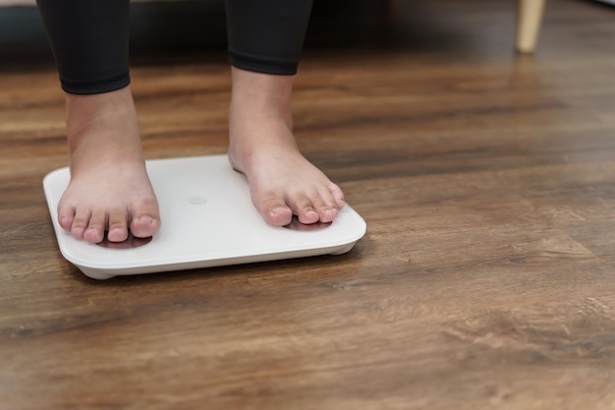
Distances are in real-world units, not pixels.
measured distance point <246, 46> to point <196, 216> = 0.19 m
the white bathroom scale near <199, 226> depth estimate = 1.16 m
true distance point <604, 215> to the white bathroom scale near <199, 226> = 0.42 m
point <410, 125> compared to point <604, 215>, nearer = Point <604, 215>
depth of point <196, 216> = 1.18 m
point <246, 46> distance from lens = 1.26 m
